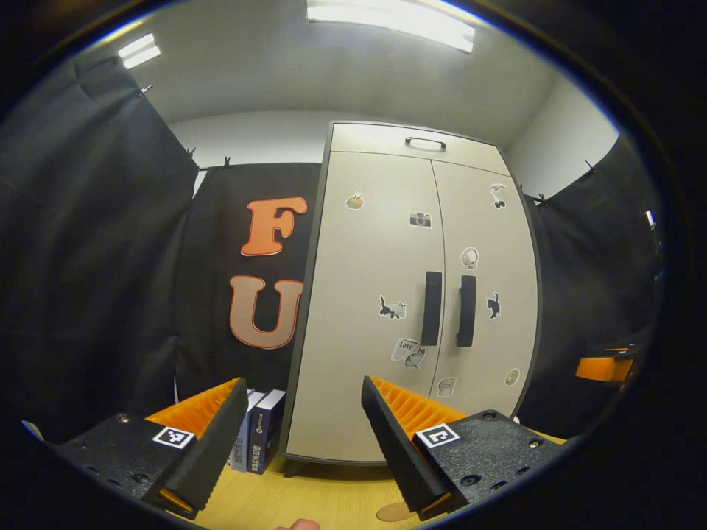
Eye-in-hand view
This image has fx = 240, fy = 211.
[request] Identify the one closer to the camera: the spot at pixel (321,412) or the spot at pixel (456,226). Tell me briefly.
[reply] Closer: the spot at pixel (321,412)
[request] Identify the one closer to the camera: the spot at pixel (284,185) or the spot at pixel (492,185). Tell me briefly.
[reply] Closer: the spot at pixel (492,185)
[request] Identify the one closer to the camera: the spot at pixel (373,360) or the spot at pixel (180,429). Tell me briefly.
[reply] Closer: the spot at pixel (180,429)
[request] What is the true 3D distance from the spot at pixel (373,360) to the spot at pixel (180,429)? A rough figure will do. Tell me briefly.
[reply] About 357 millimeters, straight-line.
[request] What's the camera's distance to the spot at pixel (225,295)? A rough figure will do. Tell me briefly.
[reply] 831 millimeters or so.
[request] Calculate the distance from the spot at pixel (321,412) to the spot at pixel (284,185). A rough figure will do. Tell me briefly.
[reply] Somewhere around 998 millimeters.
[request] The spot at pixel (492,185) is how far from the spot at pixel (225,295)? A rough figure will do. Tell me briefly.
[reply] Estimated: 1000 millimeters.
